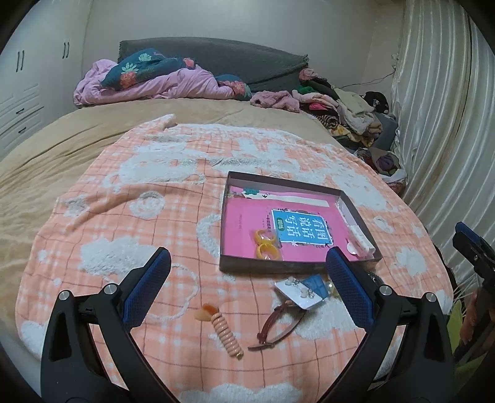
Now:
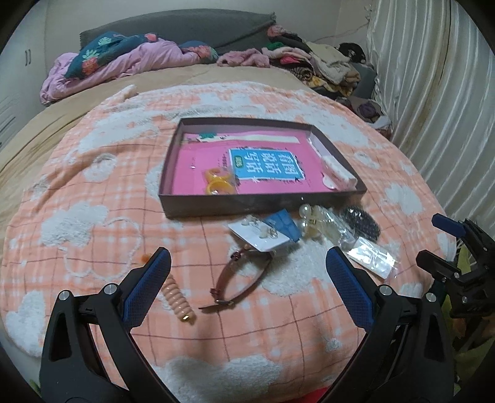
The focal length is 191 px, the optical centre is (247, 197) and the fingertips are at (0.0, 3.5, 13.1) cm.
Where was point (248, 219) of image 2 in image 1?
[290, 280]
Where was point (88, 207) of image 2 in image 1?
[136, 244]
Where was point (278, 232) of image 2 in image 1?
[314, 293]
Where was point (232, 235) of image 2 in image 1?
[276, 291]
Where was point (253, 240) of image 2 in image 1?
[297, 299]
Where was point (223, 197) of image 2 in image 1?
[272, 261]
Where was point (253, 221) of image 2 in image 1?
[294, 282]
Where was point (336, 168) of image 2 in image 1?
[360, 238]
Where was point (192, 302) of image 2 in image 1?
[241, 342]
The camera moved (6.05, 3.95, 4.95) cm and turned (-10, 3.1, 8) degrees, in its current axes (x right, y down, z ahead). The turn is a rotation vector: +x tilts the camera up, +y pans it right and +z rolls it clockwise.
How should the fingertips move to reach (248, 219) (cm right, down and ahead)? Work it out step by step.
Match in image 1: (290, 280)
Lens distortion: too large to triangulate
Depth ≈ 22.6 cm
Right of the camera = (x - centre x) * depth / focal length = (248 - 247) * 22.6 / 191 = 0.1 cm
Down from the camera = (y - centre y) * depth / focal length = (219 - 197) * 22.6 / 191 = 2.6 cm
Offset = (right, down, depth) - fingertips = (0.1, 2.6, 22.6) - (0.0, 3.5, 13.1) = (0.1, -0.9, 9.5) cm
Would the fingertips close on that exact spot? no
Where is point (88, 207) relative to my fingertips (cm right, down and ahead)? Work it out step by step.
Match in image 1: (136, 244)
Lens distortion: too large to triangulate
Depth ≈ 21.5 cm
Right of the camera ≈ -24.1 cm
Down from the camera ≈ 1.5 cm
Offset = (right, down, depth) - fingertips = (-24.1, 1.5, 21.5) - (0.0, 3.5, 13.1) = (-24.1, -2.0, 8.4) cm
Would the fingertips close on that exact spot? no
